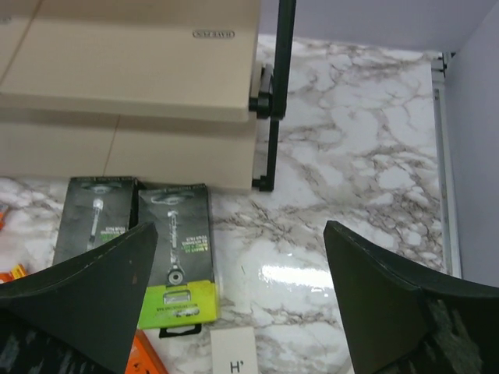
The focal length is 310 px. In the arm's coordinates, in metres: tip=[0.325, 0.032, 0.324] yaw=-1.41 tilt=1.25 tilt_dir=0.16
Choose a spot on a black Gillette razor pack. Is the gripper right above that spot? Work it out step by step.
Black Gillette razor pack: at (99, 210)
Spot straight below the gripper: (251, 282)
Error right in the picture ≈ -0.208 m
Error up in the picture ≈ 0.092 m
Picture right, in the arm's axes = (cos(yaw), sin(yaw)) = (cos(-1.41), sin(-1.41)) = (0.160, -0.987)
Picture up, in the arm's axes = (-sin(yaw), cos(yaw)) = (0.987, 0.160)
Move = error right × picture right + error up × picture up = -0.208 × (0.160, -0.987) + 0.092 × (0.987, 0.160) = (0.058, 0.220) m
New position = tip + move = (0.325, 0.032) + (0.058, 0.220) = (0.383, 0.252) m
Distance to move = √(0.058² + 0.220²) = 0.228 m
Lined up (within 0.02 m)? 0.228 ≥ 0.02, so no
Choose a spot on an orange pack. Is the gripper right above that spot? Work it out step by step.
Orange pack: at (144, 361)
Spot straight below the gripper: (251, 282)
Error right in the picture ≈ -0.136 m
Error up in the picture ≈ -0.099 m
Picture right, in the arm's axes = (cos(yaw), sin(yaw)) = (cos(-1.41), sin(-1.41)) = (0.160, -0.987)
Picture up, in the arm's axes = (-sin(yaw), cos(yaw)) = (0.987, 0.160)
Move = error right × picture right + error up × picture up = -0.136 × (0.160, -0.987) + (-0.099) × (0.987, 0.160) = (-0.119, 0.118) m
New position = tip + move = (0.325, 0.032) + (-0.119, 0.118) = (0.206, 0.150) m
Distance to move = √((-0.119)² + 0.118²) = 0.168 m
Lined up (within 0.02 m)? 0.168 ≥ 0.02, so no
